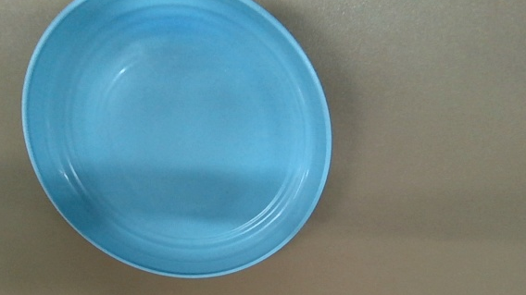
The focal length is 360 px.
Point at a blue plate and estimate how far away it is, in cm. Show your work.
Location: (175, 125)
Endpoints: (46, 32), (307, 218)
Size in pixels = sqrt((307 - 46)^2 + (218 - 32)^2) = 320 px
Real size: about 19.2 cm
Distance from the camera = focal length * real size / size in pixels = 360 * 19.2 / 320 = 21.6 cm
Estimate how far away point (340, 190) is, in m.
0.252
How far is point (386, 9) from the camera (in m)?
0.202
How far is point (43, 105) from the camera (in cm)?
23.0
